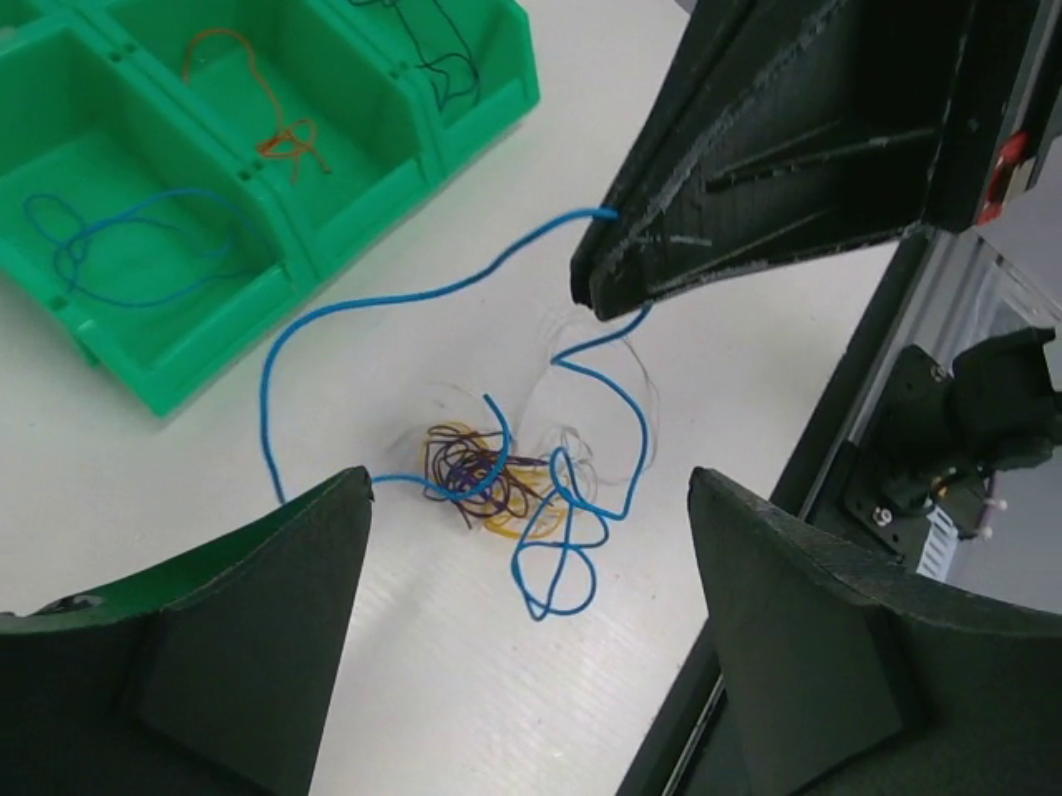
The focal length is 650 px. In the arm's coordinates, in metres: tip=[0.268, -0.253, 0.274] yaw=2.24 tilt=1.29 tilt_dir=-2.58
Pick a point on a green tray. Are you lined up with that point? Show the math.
Green tray: pixel (116, 131)
Going straight down, the gripper lands at: (371, 595)
Gap right in the image: about -0.179 m
Gap up in the image: about 0.257 m
Image right, in the arm's axes = (cos(yaw), sin(yaw)) = (cos(2.24), sin(2.24)) = (-0.620, 0.784)
Image up, in the arm's axes = (-sin(yaw), cos(yaw)) = (-0.784, -0.620)
Move = gap right * image right + gap up * image up = -0.179 * (-0.620, 0.784) + 0.257 * (-0.784, -0.620) = (-0.091, -0.300) m
New position = tip + move = (0.268, -0.253) + (-0.091, -0.300) = (0.177, -0.553) m
Length of the move = sqrt((-0.091)^2 + (-0.300)^2) = 0.313 m
Lined up (within 0.02 m)? 0.313 >= 0.02, so no
